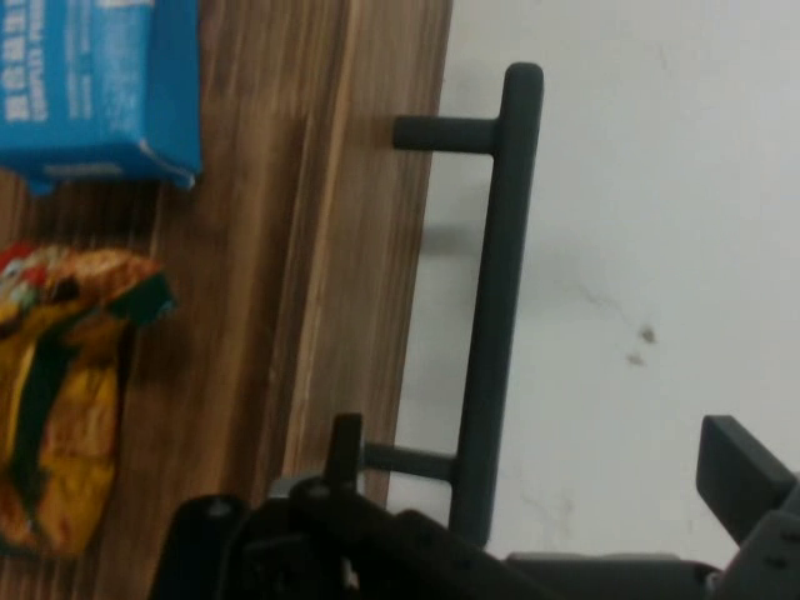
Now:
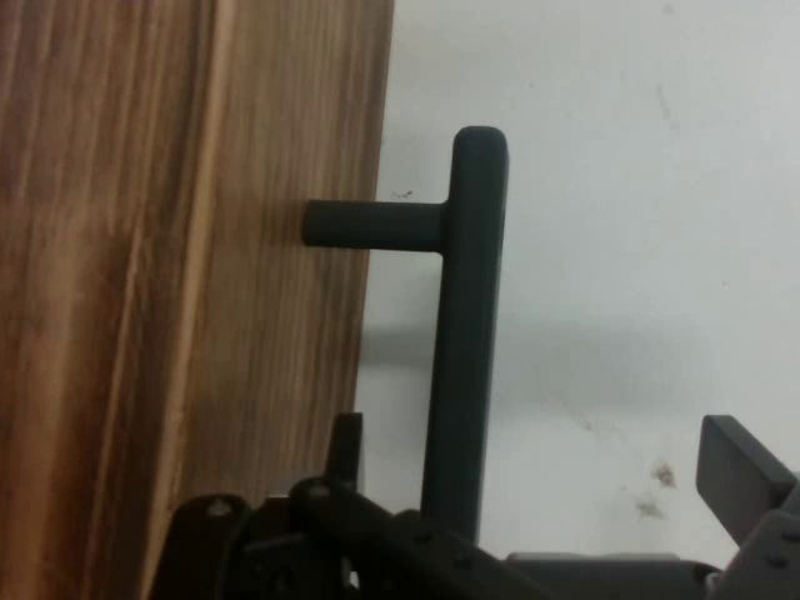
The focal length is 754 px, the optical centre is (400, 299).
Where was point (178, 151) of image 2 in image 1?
[331, 67]
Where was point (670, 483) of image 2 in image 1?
[652, 341]
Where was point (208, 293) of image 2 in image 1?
[343, 164]
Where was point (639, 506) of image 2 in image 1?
[628, 358]
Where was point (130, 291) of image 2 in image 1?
[303, 155]
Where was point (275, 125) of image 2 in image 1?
[383, 56]
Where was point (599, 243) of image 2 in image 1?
[609, 162]
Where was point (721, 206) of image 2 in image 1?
[703, 136]
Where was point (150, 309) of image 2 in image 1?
[313, 168]
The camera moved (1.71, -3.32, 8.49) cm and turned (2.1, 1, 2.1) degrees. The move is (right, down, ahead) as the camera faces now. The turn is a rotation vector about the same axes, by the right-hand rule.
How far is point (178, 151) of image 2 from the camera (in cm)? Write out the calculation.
Same point in image 1: (331, 67)
Lens distortion: small
Without the rotation = (331, 67) rotated by (-2.1, -1, -2.1) degrees = (311, 99)
Shift in x = 311 - 178 = 133 px
Pixels from centre = 311 - 400 = -89 px
Depth = (focal length * move right - pixels from centre * move ahead) / shift = (754 * 1.71 - (-89) * 8.49) / 133 = (1289.34 - (-755.61)) / 133 = 2044.95 / 133 = 15.4 cm
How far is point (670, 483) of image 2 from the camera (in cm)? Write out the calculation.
Same point in image 1: (652, 341)
Lens distortion: small
Without the rotation = (652, 341) rotated by (-2.1, -1, -2.1) degrees = (640, 359)
Shift in y = 359 - 483 = -124 px
Pixels from centre = 359 - 299 = 60 px
Depth = (focal length * move down - pixels from centre * move ahead) / shift = (754 * (-3.32) - 60 * 8.49) / (-124) = (-2503.28 - 509.4) / (-124) = -3012.68 / (-124) = 24.3 cm
